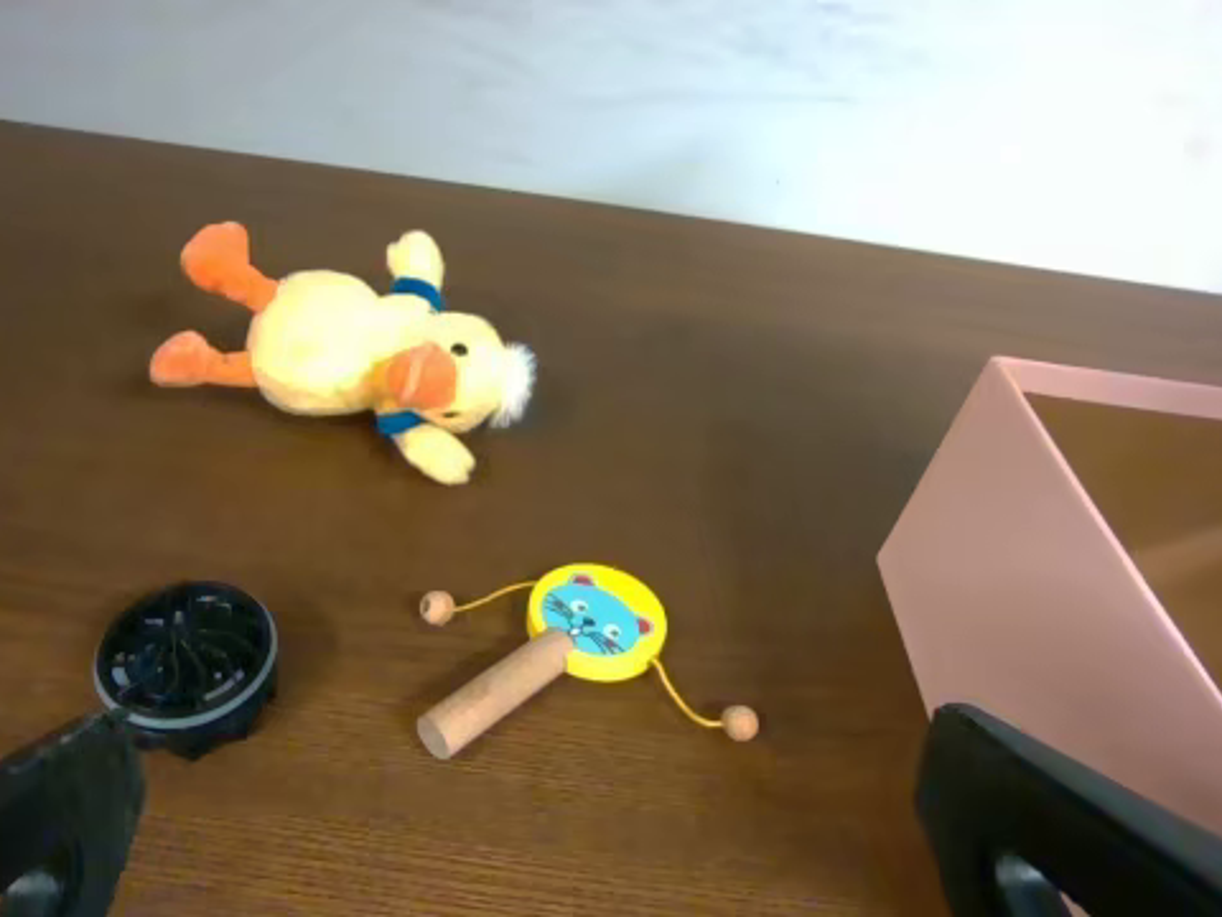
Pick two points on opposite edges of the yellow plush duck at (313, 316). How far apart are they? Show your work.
True size ≈ 15.3 cm
Opposite edges: (186, 272), (530, 391)
Size in pixels = √((530 - 186)² + (391 - 272)²) = 364 px
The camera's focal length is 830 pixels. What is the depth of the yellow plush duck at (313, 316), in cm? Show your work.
Distance from the camera = focal length × true size / size in pixels = 830 × 15.3 / 364 = 34.9 cm
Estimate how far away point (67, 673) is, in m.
0.258
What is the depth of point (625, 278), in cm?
51.2
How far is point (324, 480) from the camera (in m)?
0.341
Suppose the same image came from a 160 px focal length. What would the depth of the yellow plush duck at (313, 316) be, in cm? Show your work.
Distance from the camera = focal length × true size / size in pixels = 160 × 15.3 / 364 = 6.7 cm
